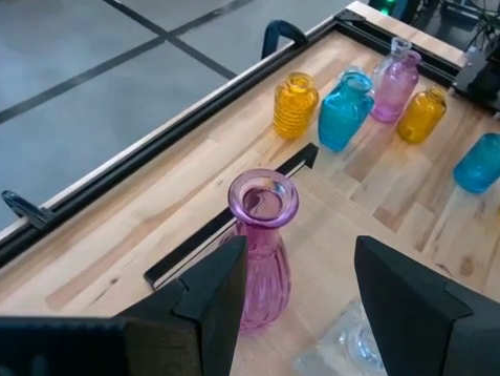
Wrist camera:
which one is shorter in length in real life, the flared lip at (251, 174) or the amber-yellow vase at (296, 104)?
The flared lip.
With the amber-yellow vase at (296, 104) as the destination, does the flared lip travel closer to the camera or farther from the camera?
Farther.
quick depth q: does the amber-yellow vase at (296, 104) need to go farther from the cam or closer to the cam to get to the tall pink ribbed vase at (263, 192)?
Closer.
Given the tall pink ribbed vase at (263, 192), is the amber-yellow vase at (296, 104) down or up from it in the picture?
Up.
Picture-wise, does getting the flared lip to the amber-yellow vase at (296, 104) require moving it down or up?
Up.
